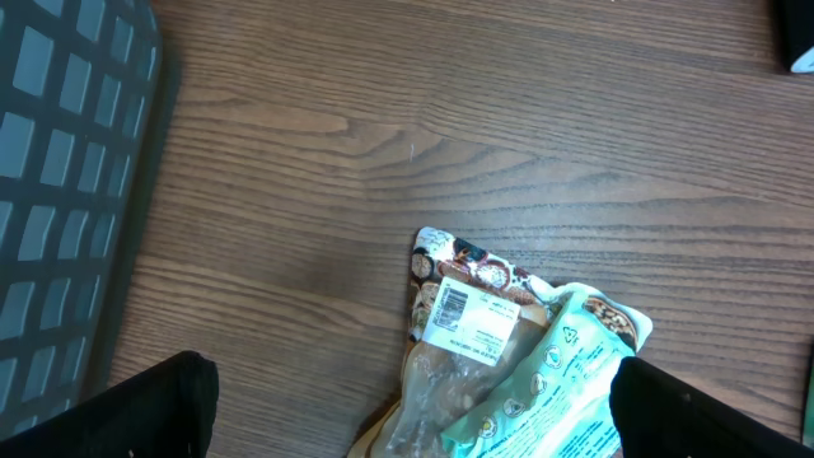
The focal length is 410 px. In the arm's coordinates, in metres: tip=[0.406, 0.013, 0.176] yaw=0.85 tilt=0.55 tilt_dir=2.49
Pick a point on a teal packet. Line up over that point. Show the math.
Teal packet: pixel (541, 417)
Going straight down, the gripper lands at: (417, 310)
Gap right in the picture: about 0.068 m
Gap up in the picture: about -0.055 m
Picture right, in the arm's axes = (cos(yaw), sin(yaw)) = (cos(0.85), sin(0.85)) = (0.660, 0.751)
Picture up, in the arm's axes = (-sin(yaw), cos(yaw)) = (-0.751, 0.660)
Move = gap right * picture right + gap up * picture up = 0.068 * (0.660, 0.751) + (-0.055) * (-0.751, 0.660) = (0.086, 0.015) m
New position = tip + move = (0.406, 0.013) + (0.086, 0.015) = (0.492, 0.028) m
Length of the move = sqrt(0.086^2 + 0.015^2) = 0.087 m
Already lined up (within 0.02 m)? 0.087 >= 0.02, so no
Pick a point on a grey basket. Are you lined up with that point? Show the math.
Grey basket: pixel (80, 45)
Going straight down, the gripper lands at: (417, 310)
Gap right in the picture: about -0.156 m
Gap up in the picture: about 0.126 m
Picture right, in the arm's axes = (cos(yaw), sin(yaw)) = (cos(0.85), sin(0.85)) = (0.660, 0.751)
Picture up, in the arm's axes = (-sin(yaw), cos(yaw)) = (-0.751, 0.660)
Move = gap right * picture right + gap up * picture up = -0.156 * (0.660, 0.751) + 0.126 * (-0.751, 0.660) = (-0.198, -0.034) m
New position = tip + move = (0.406, 0.013) + (-0.198, -0.034) = (0.208, -0.021) m
Length of the move = sqrt((-0.198)^2 + (-0.034)^2) = 0.201 m
Lined up (within 0.02 m)? 0.201 >= 0.02, so no
